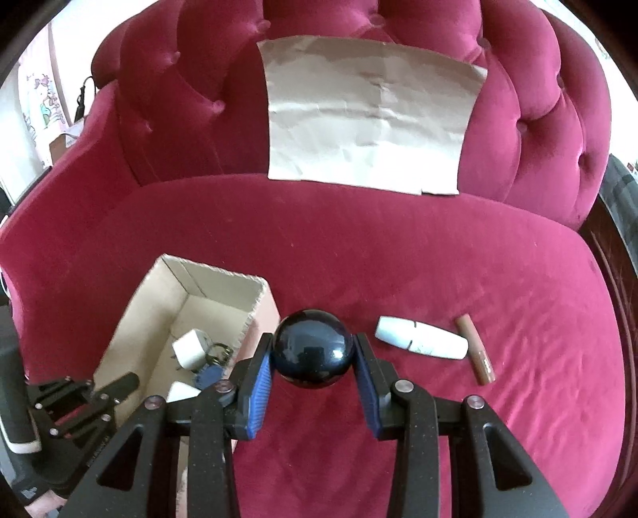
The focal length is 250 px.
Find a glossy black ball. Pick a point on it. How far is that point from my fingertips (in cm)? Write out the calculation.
Where the fingertips would meet: at (317, 344), depth ≈ 12.9 cm
Glossy black ball: at (313, 352), depth ≈ 9.8 cm
Ahead = object depth - fingertip depth = 9.8 - 12.9 = -3.1 cm
Right of the fingertips ≈ -0.2 cm
Down from the fingertips ≈ -0.5 cm
Distance = √(ahead² + right² + down²) = √((-3.1)² + (-0.2)² + (-0.5)²) = 3.1 cm
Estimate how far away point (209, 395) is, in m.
0.070
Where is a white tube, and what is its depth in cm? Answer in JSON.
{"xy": [420, 338], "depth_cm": 19.3}
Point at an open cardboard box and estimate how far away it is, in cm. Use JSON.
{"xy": [139, 318], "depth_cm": 18.4}
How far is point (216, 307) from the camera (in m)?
0.243
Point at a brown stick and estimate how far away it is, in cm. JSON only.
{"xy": [475, 350], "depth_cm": 18.8}
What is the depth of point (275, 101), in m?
0.302
